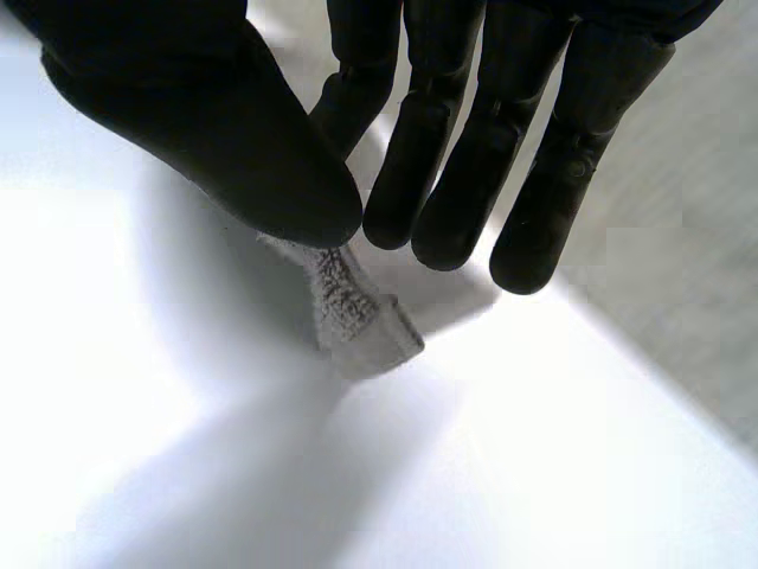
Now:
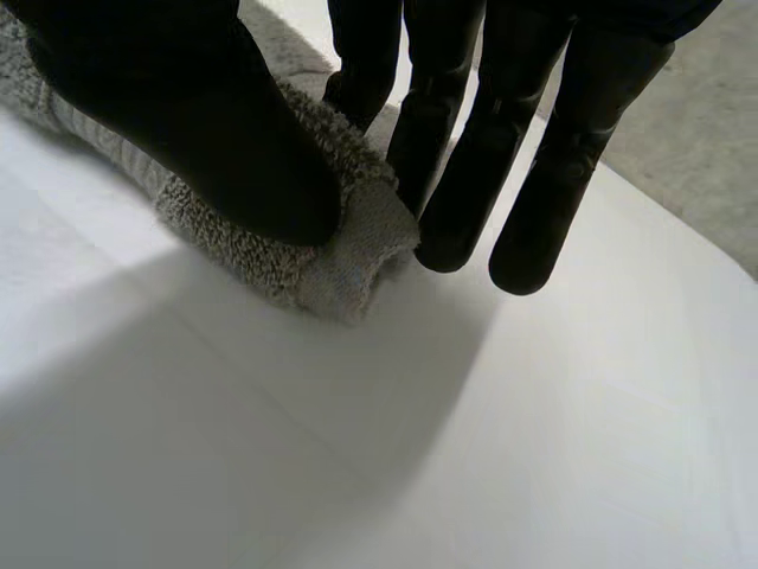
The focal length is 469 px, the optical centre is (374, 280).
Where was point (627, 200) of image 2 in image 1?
[670, 444]
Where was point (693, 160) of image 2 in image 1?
[743, 408]
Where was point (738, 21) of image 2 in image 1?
out of view
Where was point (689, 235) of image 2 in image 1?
[737, 484]
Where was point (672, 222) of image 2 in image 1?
[718, 467]
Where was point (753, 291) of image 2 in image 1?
out of view
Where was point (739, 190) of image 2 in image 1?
out of view
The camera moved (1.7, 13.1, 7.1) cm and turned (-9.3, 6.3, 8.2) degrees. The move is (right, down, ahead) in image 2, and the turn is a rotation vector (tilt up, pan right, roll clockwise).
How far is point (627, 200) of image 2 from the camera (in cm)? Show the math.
Match in image 1: (670, 444)
Lens distortion: small
Without the rotation = (670, 444) rotated by (9.3, -6.3, -8.2) degrees = (607, 320)
Shift in y = 320 - 200 = 120 px
Pixels from centre = 320 - 280 = 40 px
Depth = (focal length * move down - pixels from centre * move ahead) / shift = (469 * 13.1 - 40 * 7.1) / 120 = (6143.9 - 284) / 120 = 5859.9 / 120 = 48.8 cm
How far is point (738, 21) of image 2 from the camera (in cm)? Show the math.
Match in image 1: out of view, so can't triangulate
Depth ~ 44.9 cm
